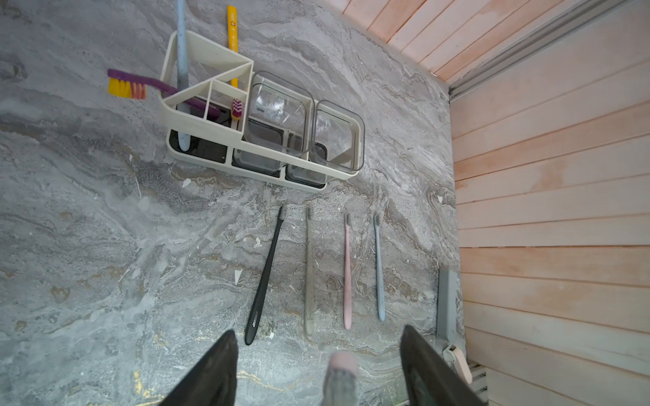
<question>What's the range from the camera to the blue-grey brush located at 182,70?
Options: 30.9 cm | 20.6 cm | 46.4 cm | 13.7 cm</question>
<answer>20.6 cm</answer>
<question>Estimate the camera's range to the yellow brush located at 232,31.
Options: 33.1 cm | 16.0 cm</question>
<answer>33.1 cm</answer>
<question>Give the depth of the cream holder located at 200,122 relative to the camera.
Options: 12.2 cm | 20.3 cm</question>
<answer>20.3 cm</answer>
<question>Would you say the table located at 105,246 sits under 12 cm away from the camera?
Options: No | Yes</question>
<answer>No</answer>
<question>How far off is pixel 431,273 from whoever took this picture?
Options: 104.8 cm | 50.6 cm | 72.8 cm | 150.8 cm</question>
<answer>50.6 cm</answer>
